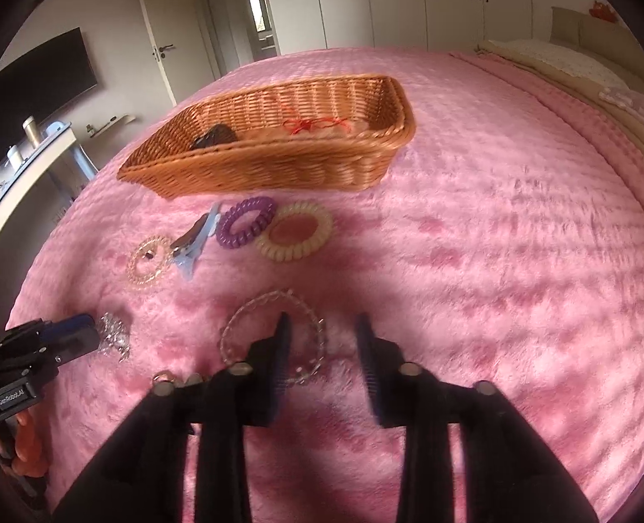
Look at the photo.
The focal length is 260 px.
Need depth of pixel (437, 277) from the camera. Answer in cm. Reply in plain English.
Measured from the camera, pixel (437, 277) is 14.3 cm away.
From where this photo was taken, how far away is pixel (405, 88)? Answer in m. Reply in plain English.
Relative to the camera, pixel (405, 88) sits at a depth of 0.380 m.
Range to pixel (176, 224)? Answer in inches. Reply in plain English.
The estimated depth of pixel (176, 224) from the camera is 8.4 in.
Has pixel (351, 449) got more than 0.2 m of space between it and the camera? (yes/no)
no
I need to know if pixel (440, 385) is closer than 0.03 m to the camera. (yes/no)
no
